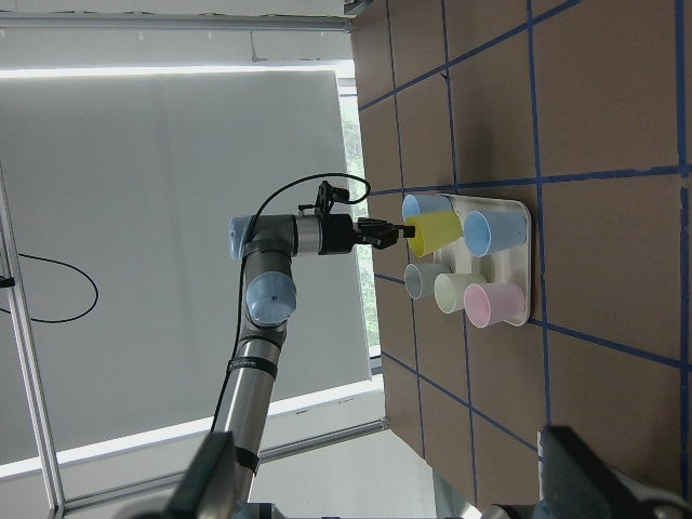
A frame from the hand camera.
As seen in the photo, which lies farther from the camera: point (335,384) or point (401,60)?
point (335,384)
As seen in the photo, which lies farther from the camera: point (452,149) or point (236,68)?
point (236,68)
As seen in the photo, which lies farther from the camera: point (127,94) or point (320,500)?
point (320,500)
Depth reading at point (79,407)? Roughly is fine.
2.3 m
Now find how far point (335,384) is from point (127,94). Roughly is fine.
1.8 m
